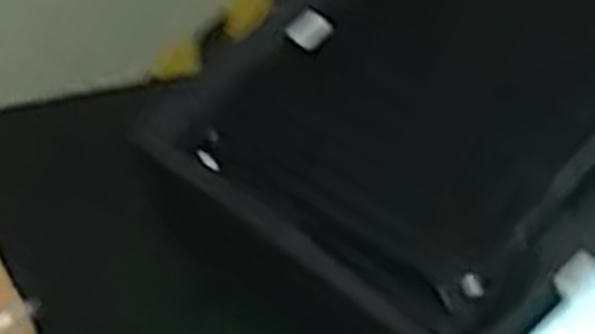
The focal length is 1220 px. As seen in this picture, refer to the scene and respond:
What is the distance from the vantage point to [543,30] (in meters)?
0.658

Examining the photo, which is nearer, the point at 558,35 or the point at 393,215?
the point at 393,215

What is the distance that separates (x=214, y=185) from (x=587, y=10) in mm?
225

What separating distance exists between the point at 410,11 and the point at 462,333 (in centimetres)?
22.3

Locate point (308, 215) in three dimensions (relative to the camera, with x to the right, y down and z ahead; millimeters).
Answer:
(5, 23, 588)

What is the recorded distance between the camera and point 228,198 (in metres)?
0.595

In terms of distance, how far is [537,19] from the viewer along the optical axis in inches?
26.08

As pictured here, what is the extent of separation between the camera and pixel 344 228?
57.5 centimetres

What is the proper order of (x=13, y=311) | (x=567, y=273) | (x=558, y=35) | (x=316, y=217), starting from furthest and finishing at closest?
(x=558, y=35), (x=316, y=217), (x=567, y=273), (x=13, y=311)

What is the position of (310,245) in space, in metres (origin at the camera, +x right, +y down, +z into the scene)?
(0.006, 0.037, 0.576)

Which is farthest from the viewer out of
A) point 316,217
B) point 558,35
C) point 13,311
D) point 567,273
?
point 558,35

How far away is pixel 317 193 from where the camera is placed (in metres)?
0.584

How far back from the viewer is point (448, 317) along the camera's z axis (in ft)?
1.782

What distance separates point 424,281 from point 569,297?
0.226ft

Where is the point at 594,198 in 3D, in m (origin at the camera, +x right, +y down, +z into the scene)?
(0.141, 0.015, 0.574)

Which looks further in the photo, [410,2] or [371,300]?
[410,2]

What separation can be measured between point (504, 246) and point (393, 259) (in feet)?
0.172

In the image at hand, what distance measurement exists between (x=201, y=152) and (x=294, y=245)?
0.264ft

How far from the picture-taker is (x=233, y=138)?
619 mm

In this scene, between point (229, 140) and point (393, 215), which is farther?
point (229, 140)

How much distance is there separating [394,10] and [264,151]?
140mm

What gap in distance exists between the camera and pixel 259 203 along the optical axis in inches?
23.41

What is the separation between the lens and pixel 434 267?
546 millimetres
